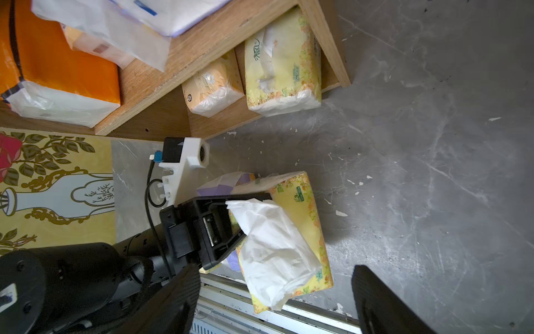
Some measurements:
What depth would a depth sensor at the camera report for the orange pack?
0.169 m

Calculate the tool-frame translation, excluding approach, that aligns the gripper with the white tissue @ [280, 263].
0.006 m to the right / 0.046 m down

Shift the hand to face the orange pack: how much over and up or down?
0.195 m to the left / 0.075 m up

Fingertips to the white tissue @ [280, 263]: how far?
0.063 m

